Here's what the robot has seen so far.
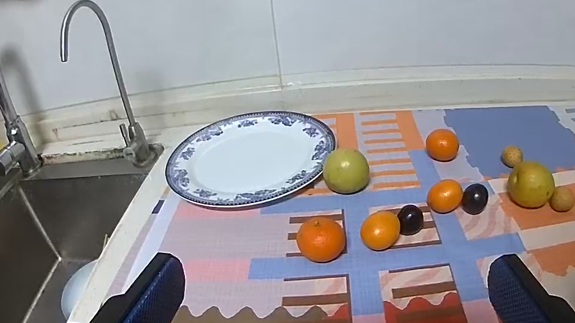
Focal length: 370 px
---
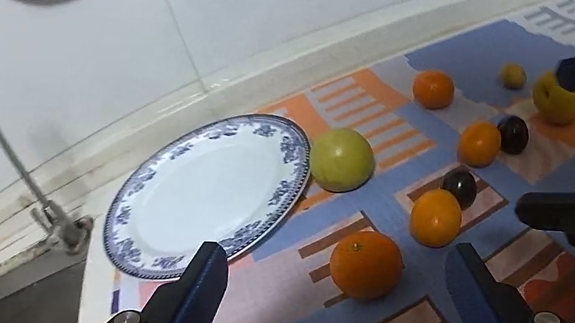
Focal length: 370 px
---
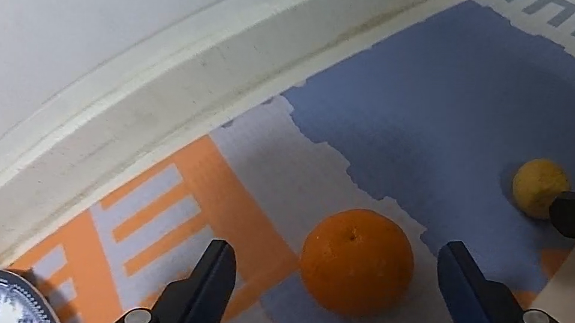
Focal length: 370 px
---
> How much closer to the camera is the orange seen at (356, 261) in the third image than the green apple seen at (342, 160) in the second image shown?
15.4 centimeters
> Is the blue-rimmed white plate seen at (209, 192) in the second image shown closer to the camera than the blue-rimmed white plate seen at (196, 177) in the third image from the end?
yes
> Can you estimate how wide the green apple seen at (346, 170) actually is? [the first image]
4.9 centimeters
